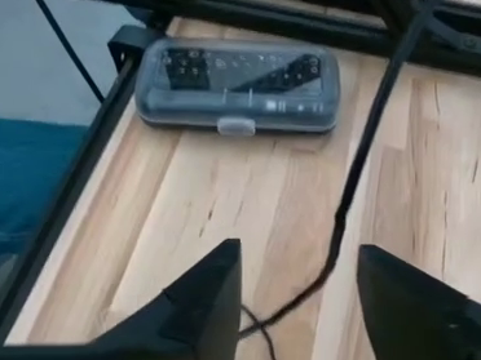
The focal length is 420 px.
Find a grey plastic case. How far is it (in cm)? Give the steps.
Position in the image: (237, 83)
Edge pixels: (135, 85), (340, 89)
Apparent size = √((340 − 135)² + (89 − 85)²) = 205 px
True size ≈ 15.7 cm
Depth = focal length × true size / apparent size = 420 × 15.7 / 205 = 32.2 cm
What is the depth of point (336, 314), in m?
0.269
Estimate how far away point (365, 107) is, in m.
0.350
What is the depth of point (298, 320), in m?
0.266
